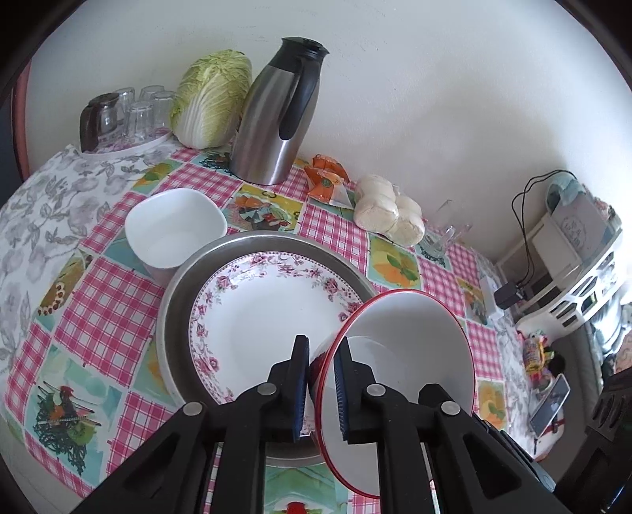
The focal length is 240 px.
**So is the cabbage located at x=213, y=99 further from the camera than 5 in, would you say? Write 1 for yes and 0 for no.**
1

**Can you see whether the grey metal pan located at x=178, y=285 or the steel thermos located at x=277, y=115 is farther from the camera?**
steel thermos

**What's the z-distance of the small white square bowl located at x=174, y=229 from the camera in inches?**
10.8

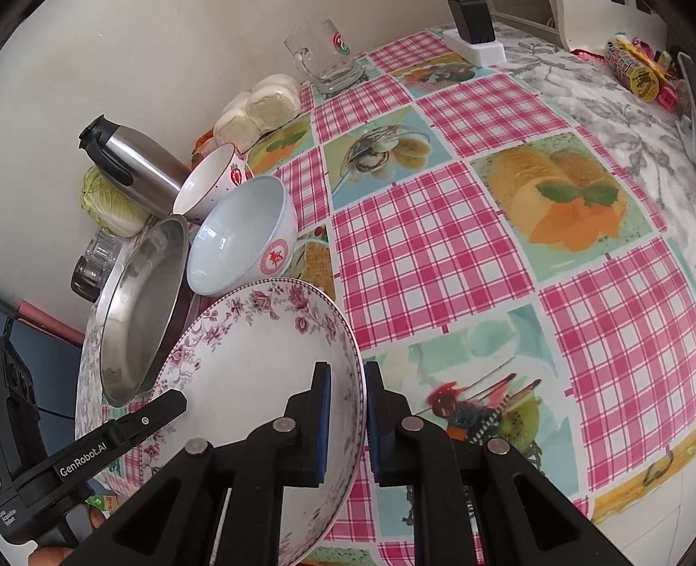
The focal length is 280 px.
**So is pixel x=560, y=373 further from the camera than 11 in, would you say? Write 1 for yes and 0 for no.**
0

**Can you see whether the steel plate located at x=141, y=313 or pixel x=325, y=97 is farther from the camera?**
pixel x=325, y=97

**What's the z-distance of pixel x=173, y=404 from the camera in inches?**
6.0

